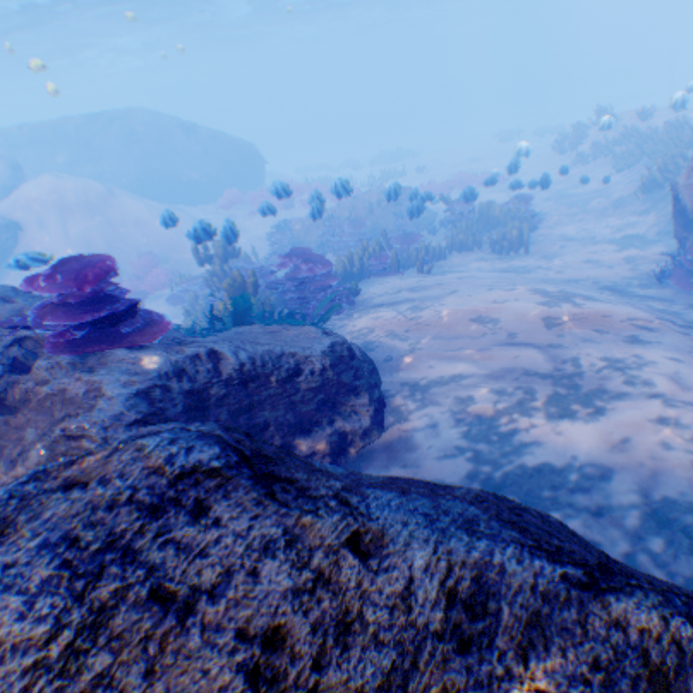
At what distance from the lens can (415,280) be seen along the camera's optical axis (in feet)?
40.5

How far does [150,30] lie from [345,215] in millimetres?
35621

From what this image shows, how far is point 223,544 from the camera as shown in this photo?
1435mm

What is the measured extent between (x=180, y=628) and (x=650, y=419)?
466 cm

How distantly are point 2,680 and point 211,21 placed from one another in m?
52.8

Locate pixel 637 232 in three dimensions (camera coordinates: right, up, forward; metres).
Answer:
(8.22, 3.22, 15.00)

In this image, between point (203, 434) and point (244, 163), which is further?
point (244, 163)

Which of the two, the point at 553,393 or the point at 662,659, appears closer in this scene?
the point at 662,659

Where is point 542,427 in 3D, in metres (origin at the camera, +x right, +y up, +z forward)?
(1.82, -0.75, 4.98)

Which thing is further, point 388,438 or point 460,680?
point 388,438

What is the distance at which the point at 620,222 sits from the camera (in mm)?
16162

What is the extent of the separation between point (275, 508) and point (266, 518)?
5 centimetres

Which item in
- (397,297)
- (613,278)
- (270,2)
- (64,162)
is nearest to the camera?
(397,297)

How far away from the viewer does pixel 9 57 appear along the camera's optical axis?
45.5 metres

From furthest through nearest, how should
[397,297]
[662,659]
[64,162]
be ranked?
[64,162] → [397,297] → [662,659]

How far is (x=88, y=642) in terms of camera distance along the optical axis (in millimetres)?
1243

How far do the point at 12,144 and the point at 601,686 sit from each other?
125 ft

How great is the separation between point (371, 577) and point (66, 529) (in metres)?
0.77

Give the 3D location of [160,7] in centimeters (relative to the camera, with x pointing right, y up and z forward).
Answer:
(-1242, 2283, 3757)

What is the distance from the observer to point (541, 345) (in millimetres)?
6369

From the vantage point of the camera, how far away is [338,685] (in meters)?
1.26

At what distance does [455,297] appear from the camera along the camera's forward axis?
28.5 ft

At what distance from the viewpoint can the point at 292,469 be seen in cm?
189
